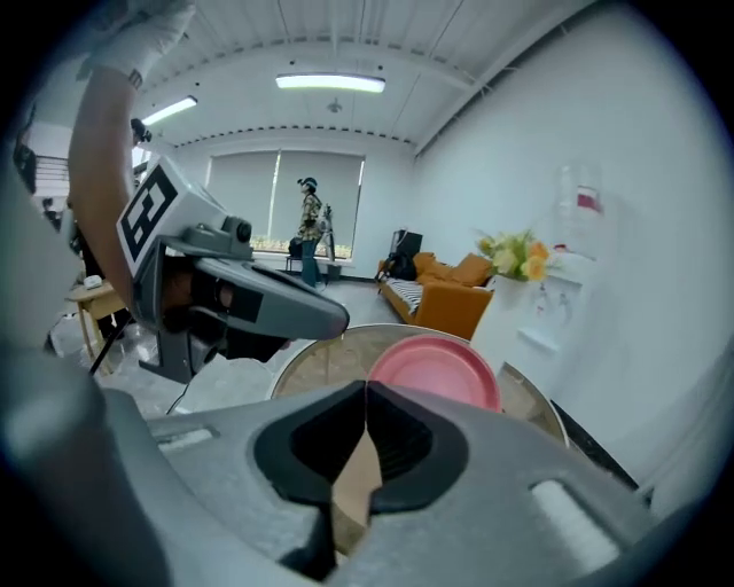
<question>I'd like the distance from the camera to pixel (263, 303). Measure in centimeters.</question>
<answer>9.4</answer>
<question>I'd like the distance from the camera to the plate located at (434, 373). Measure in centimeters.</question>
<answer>12.4</answer>
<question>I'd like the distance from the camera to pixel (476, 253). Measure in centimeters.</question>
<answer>151.3</answer>
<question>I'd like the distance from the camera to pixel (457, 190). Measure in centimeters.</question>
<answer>184.2</answer>
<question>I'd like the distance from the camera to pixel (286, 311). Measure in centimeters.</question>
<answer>10.0</answer>
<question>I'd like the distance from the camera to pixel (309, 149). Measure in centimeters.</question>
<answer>277.8</answer>
